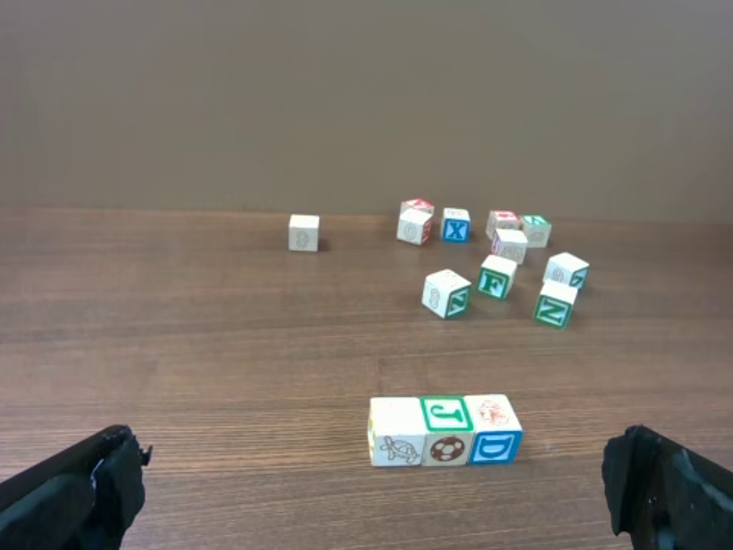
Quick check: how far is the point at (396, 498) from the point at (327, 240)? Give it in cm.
33.8
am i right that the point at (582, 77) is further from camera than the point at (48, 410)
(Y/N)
Y
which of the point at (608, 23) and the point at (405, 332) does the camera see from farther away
point at (608, 23)
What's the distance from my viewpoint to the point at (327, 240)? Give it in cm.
57.3
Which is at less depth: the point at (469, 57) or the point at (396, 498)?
point at (396, 498)
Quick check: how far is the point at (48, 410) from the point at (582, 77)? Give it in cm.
62.7
